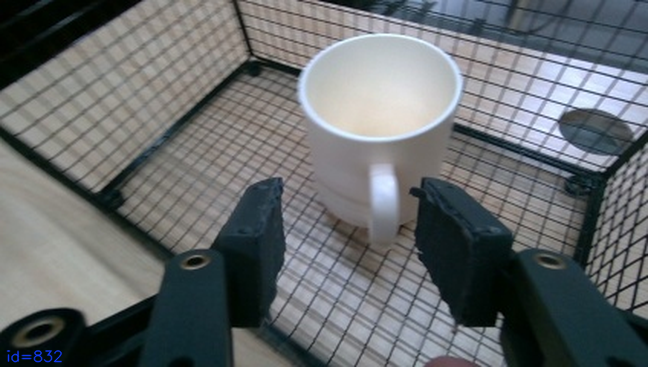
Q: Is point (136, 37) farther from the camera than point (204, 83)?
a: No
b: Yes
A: b: Yes
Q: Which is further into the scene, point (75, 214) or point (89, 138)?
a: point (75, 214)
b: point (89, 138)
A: b: point (89, 138)
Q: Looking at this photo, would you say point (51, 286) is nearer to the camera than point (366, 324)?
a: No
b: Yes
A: a: No
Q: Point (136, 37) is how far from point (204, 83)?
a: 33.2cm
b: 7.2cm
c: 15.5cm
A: c: 15.5cm
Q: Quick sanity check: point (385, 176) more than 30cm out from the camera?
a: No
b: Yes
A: a: No
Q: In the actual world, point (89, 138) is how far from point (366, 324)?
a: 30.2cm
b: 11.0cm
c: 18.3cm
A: a: 30.2cm
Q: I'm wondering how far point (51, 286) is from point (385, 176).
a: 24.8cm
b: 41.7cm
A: a: 24.8cm
